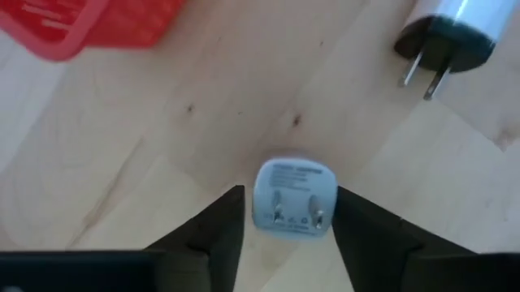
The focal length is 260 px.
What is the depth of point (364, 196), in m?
0.127
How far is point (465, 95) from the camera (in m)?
0.120
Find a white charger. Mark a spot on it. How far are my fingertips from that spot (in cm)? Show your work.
Where the fingertips would meet: at (286, 194), depth ≈ 11.0 cm
White charger: at (450, 36), depth ≈ 9.1 cm
Ahead = object depth - fingertip depth = 9.1 - 11.0 = -1.9 cm
Right of the fingertips ≈ 5.6 cm
Down from the fingertips ≈ -5.8 cm
Total distance = √(ahead² + right² + down²) = √((-1.9)² + 5.6² + (-5.8)²) = 8.3 cm
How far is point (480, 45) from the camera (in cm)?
9.0
